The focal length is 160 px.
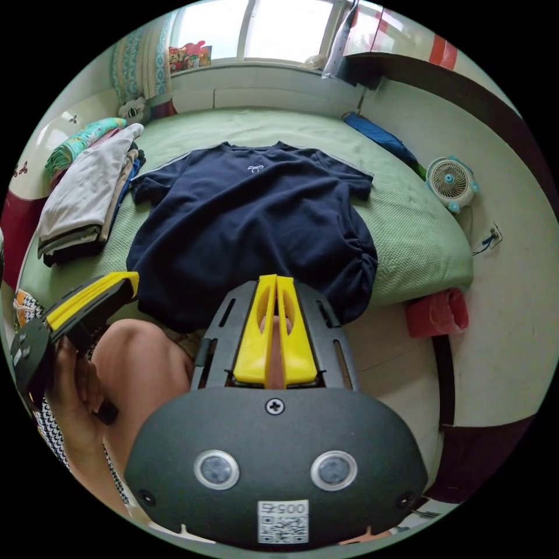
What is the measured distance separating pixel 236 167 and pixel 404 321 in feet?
3.317

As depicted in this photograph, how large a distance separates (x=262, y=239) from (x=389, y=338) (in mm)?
806

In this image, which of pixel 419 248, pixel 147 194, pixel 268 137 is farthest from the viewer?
pixel 268 137

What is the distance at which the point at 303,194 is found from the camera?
283 mm

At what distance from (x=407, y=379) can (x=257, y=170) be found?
1093 millimetres

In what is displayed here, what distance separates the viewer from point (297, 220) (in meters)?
0.258

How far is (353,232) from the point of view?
0.845 feet

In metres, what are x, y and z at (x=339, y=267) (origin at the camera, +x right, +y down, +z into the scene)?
(0.091, -0.026, 0.243)

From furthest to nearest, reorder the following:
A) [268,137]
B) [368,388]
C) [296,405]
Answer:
[368,388], [268,137], [296,405]

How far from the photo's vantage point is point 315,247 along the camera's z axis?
243 mm

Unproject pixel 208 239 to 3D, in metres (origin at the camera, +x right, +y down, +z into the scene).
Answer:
(-0.114, -0.072, 0.236)

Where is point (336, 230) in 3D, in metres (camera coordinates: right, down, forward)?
(0.089, -0.087, 0.248)

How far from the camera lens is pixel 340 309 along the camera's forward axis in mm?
239

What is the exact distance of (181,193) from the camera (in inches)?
10.70

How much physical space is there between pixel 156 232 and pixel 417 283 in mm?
559

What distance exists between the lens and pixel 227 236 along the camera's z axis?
0.237m

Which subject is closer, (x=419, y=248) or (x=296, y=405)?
(x=296, y=405)

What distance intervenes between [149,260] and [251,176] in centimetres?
24.2

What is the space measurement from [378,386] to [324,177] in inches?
33.59

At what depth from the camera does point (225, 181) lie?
308 millimetres

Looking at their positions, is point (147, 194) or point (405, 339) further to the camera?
point (405, 339)

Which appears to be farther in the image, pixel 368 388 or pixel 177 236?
pixel 368 388

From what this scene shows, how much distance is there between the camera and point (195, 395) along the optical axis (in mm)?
46
